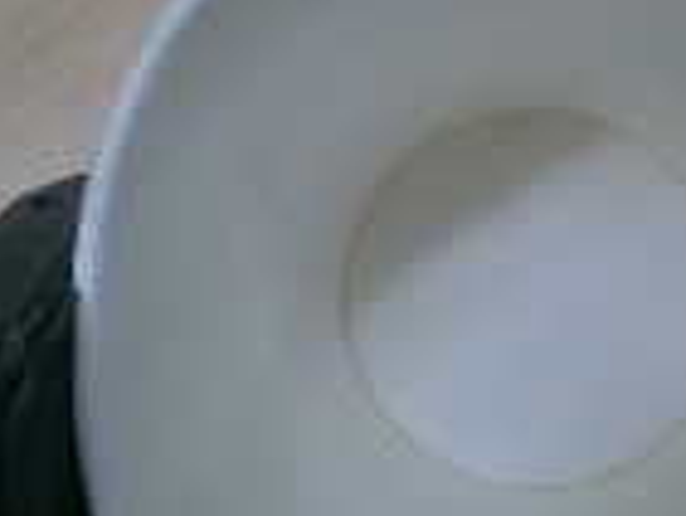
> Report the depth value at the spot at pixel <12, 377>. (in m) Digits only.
0.073
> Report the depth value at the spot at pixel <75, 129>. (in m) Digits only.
0.167
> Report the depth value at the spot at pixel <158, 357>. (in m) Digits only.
0.090
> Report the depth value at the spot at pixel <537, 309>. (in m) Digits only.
0.134
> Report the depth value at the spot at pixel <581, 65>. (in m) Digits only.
0.110
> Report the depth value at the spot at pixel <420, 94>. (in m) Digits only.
0.117
